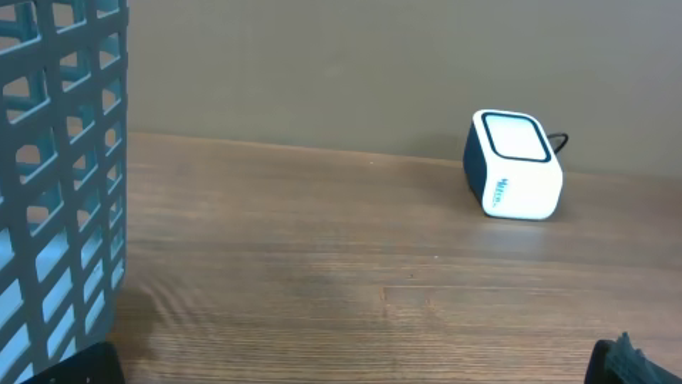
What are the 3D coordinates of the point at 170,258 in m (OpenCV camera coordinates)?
(-0.141, 0.055, 0.386)

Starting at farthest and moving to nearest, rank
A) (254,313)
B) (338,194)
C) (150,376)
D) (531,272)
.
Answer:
(338,194) → (531,272) → (254,313) → (150,376)

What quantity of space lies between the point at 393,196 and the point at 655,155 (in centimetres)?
43.6

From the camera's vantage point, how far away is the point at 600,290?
0.413m

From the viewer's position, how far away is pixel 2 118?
14.5 cm

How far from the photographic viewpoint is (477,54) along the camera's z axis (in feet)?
1.925

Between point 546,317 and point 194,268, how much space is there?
292mm

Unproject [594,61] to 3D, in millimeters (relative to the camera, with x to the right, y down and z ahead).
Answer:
(334, -172, 598)

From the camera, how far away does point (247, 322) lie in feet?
1.094

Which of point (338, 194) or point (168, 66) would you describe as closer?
point (338, 194)

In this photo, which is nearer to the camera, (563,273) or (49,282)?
(49,282)

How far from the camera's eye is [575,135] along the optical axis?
2.123ft

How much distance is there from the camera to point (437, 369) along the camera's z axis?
0.314 m

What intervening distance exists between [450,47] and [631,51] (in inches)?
9.59

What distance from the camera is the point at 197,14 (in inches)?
21.61

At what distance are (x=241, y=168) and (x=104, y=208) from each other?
0.987 feet

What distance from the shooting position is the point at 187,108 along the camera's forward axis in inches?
23.67

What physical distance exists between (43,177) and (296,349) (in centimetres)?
19.8

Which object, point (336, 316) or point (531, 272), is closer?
point (336, 316)

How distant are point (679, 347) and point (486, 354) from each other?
0.563ft

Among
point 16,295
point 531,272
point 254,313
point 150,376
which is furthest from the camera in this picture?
point 531,272

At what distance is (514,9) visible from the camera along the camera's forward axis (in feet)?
1.845

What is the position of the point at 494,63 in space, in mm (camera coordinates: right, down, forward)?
(199, -166, 593)
